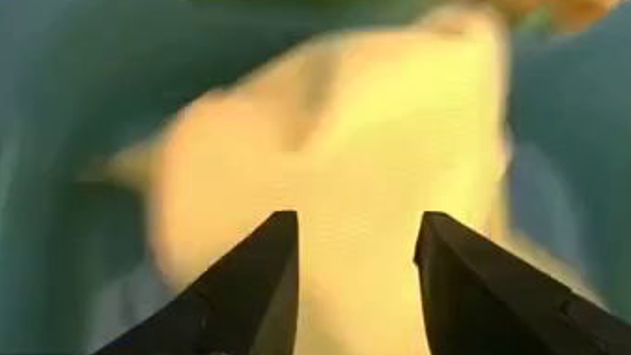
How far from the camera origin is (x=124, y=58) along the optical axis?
239 millimetres

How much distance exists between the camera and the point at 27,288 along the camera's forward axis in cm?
19.8

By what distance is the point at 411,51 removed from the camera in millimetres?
167

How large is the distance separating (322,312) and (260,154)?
0.149 ft

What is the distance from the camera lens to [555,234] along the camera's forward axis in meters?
0.308

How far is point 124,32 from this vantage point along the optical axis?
0.229 metres

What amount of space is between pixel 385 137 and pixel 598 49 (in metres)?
0.150

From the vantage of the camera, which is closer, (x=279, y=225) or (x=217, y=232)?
(x=279, y=225)

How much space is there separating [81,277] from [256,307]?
0.669 feet

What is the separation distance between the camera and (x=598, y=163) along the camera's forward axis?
0.967ft

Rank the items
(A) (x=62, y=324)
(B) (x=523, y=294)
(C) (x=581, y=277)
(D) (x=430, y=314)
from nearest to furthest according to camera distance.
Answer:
(B) (x=523, y=294)
(D) (x=430, y=314)
(A) (x=62, y=324)
(C) (x=581, y=277)

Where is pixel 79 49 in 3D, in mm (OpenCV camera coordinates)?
(-87, -47, 215)

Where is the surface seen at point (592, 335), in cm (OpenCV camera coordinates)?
(2.9, 1.6, 6.5)

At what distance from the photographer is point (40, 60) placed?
195mm

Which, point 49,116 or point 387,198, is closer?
point 387,198

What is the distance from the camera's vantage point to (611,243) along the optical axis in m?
0.294

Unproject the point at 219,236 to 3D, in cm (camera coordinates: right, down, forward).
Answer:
(-2.5, 1.5, 15.8)

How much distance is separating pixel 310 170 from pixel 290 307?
73 millimetres

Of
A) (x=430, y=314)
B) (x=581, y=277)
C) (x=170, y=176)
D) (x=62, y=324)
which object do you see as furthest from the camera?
(x=581, y=277)

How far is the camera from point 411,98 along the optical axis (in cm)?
16.5

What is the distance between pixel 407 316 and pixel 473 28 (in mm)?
83

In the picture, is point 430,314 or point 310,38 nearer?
point 430,314

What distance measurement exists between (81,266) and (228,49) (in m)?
0.111
